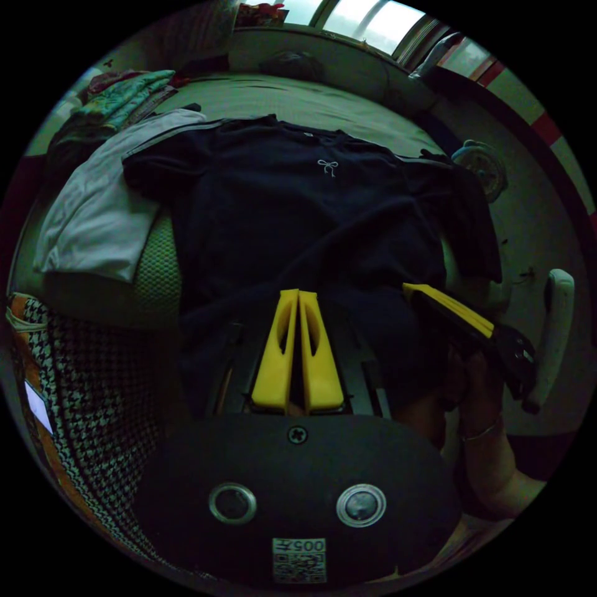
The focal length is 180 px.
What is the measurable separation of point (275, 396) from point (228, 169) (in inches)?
11.70

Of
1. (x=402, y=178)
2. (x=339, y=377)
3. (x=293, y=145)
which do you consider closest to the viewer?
(x=339, y=377)

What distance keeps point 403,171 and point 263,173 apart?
0.34 metres

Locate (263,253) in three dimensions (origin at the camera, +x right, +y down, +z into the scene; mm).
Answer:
(-45, -59, 200)

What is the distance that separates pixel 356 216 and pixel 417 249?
13.2 centimetres

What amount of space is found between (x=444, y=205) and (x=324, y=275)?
0.35m

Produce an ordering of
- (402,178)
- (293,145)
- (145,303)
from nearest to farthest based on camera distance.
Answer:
(145,303) < (293,145) < (402,178)

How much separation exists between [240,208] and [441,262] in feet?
1.23

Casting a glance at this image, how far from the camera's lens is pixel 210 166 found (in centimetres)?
19.8

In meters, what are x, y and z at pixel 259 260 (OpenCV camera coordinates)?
(-0.049, -0.051, 0.198)

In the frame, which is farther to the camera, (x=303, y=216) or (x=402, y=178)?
(x=402, y=178)

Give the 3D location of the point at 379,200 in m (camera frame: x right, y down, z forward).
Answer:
(0.140, -0.182, 0.260)

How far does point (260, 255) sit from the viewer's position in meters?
0.20

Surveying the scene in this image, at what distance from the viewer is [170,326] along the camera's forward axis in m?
0.22

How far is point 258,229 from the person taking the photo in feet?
0.67

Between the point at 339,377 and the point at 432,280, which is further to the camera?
the point at 432,280

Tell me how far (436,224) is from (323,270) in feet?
1.03

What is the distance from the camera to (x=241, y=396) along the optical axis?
0.06m

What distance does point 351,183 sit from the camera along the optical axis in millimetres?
259

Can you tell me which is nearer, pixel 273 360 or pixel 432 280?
pixel 273 360

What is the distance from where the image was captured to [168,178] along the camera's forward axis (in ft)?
0.55

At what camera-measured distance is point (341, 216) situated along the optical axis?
23.0cm

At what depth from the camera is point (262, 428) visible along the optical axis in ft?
0.16
